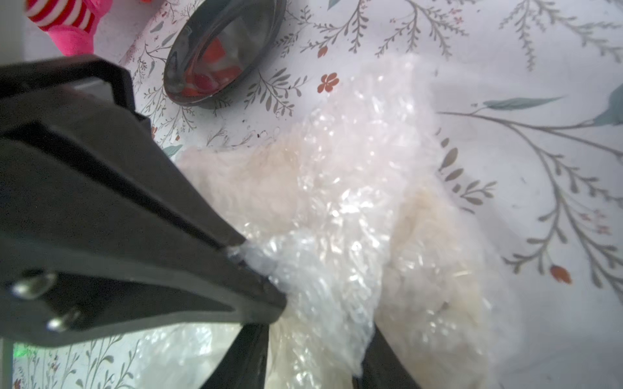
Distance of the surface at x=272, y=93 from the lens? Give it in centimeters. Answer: Roughly 18 cm.
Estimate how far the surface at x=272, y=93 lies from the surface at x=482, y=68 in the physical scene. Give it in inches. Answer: Roughly 6 in.
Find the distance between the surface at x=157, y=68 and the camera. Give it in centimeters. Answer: Roughly 30 cm.
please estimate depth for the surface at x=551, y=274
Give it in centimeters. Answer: Roughly 8 cm.
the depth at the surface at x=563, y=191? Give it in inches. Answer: Roughly 4 in.
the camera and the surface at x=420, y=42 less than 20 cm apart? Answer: Yes.
